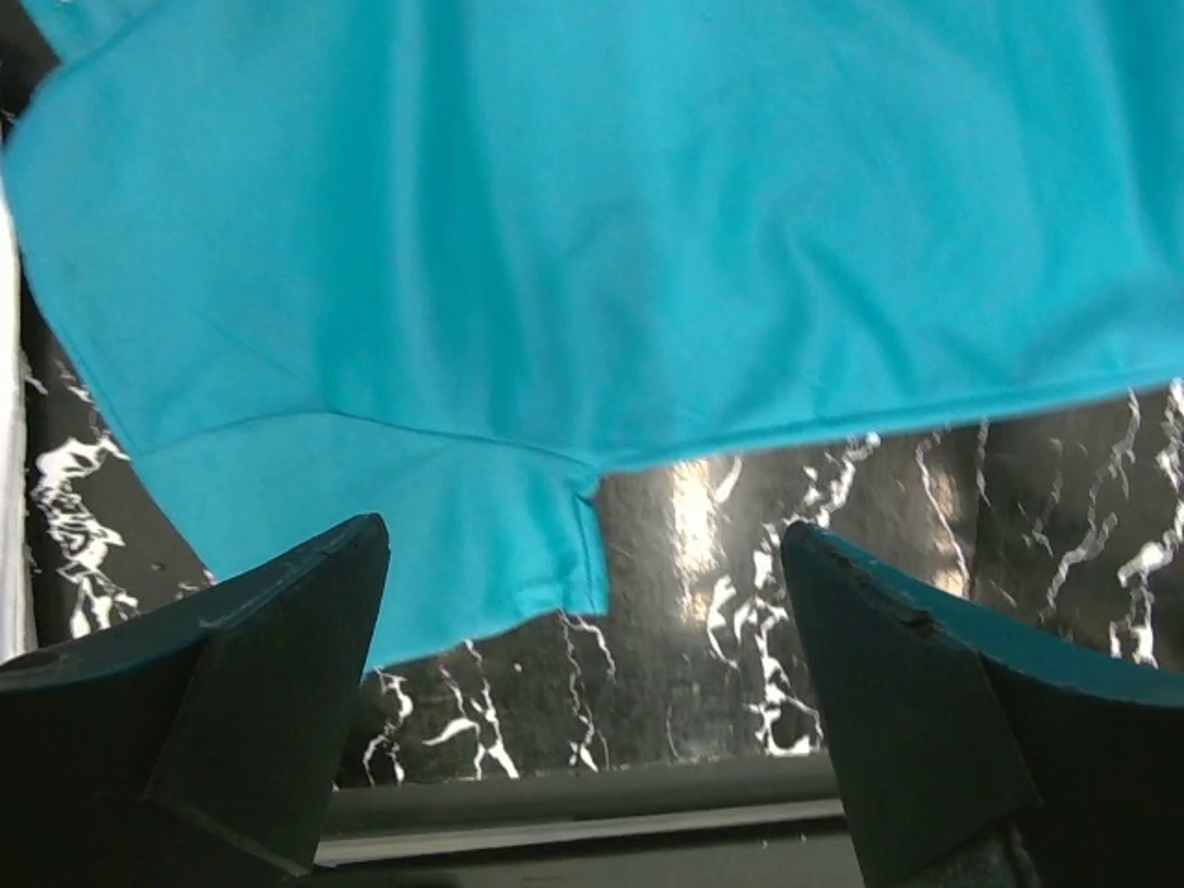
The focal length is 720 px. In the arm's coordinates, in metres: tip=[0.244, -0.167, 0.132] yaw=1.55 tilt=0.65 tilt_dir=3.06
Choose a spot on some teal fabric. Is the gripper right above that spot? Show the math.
Teal fabric: pixel (430, 263)
Where the gripper would land: (573, 440)
Gap right in the picture ~ -0.050 m
Gap up in the picture ~ 0.059 m
Picture right, in the arm's axes = (cos(yaw), sin(yaw)) = (cos(1.55), sin(1.55)) = (0.021, 1.000)
Picture up, in the arm's axes = (-sin(yaw), cos(yaw)) = (-1.000, 0.021)
Move = gap right * picture right + gap up * picture up = -0.050 * (0.021, 1.000) + 0.059 * (-1.000, 0.021) = (-0.060, -0.049) m
New position = tip + move = (0.244, -0.167) + (-0.060, -0.049) = (0.184, -0.216) m
Distance to move = sqrt((-0.060)**2 + (-0.049)**2) = 0.077 m
Lined up (within 0.02 m)? 0.077 >= 0.02, so no
